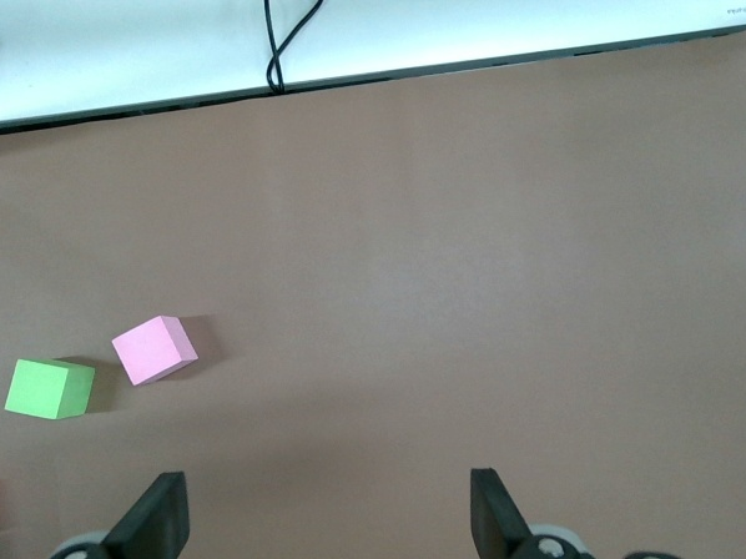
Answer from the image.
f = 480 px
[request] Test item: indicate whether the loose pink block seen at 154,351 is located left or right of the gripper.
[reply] left
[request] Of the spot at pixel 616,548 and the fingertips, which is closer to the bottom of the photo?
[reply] the spot at pixel 616,548
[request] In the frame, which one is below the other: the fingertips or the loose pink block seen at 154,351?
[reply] the fingertips
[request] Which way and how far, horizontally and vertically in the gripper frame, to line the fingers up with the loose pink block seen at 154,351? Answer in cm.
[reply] 22.4 cm left / 4.2 cm down
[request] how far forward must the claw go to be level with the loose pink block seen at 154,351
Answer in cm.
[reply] 38.7 cm
